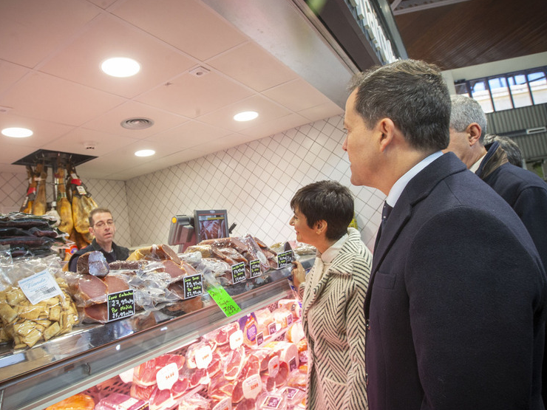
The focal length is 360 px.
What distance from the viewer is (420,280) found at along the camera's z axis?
742 millimetres

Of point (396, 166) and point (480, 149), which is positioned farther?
point (480, 149)

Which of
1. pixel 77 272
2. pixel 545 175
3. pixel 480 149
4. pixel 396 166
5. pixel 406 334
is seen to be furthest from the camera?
pixel 545 175

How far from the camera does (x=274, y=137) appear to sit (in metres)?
5.21

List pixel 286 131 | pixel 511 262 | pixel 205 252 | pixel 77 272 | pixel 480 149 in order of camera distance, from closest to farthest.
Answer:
1. pixel 511 262
2. pixel 77 272
3. pixel 205 252
4. pixel 480 149
5. pixel 286 131

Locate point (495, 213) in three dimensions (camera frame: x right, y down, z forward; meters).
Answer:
(0.42, 0.02, 0.74)

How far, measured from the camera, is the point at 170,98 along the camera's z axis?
3.31 metres

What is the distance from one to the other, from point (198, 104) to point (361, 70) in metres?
1.58

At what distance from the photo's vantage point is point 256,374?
199 centimetres

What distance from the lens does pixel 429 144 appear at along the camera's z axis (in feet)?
3.17

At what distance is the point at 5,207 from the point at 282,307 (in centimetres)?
465

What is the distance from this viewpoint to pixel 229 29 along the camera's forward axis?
7.66 ft

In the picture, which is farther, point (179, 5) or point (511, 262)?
point (179, 5)

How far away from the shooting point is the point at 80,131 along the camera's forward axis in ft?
12.4

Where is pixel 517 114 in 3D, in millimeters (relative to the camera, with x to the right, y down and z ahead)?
(7139, -2700, 11437)

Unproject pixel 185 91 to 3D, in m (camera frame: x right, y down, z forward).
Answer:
(-0.82, -1.04, 3.23)

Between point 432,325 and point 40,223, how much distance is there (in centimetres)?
123

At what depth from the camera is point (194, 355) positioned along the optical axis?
177cm

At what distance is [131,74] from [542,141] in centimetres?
1207

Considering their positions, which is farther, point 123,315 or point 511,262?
point 123,315

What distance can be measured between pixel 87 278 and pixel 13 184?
5.03 metres

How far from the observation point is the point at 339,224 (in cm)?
179

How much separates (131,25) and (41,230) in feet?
5.04
